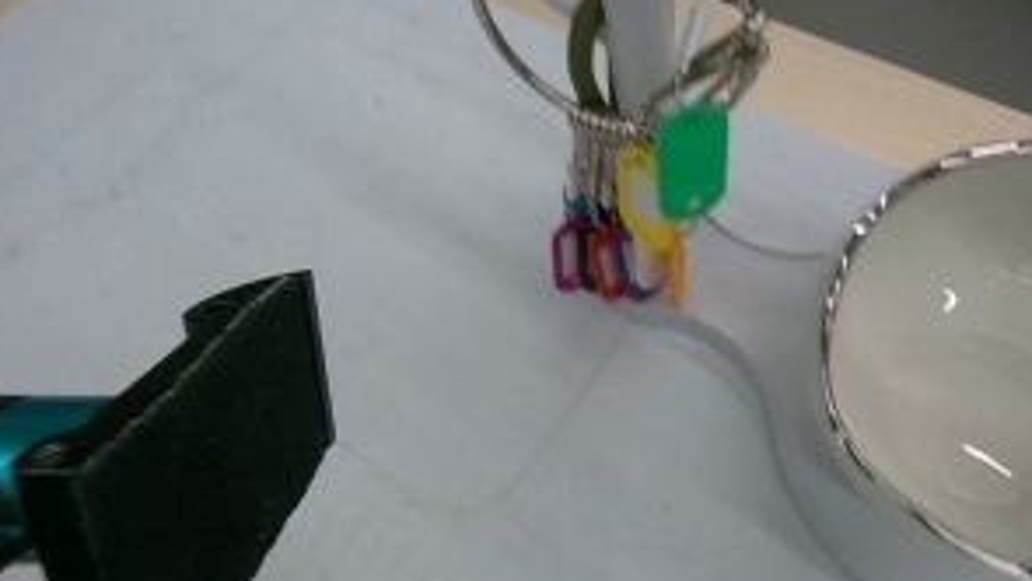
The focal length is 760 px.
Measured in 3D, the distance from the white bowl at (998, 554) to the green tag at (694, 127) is 6 in.
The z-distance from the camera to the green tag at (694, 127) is 9 in.
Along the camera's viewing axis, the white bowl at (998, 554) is 8 in out.
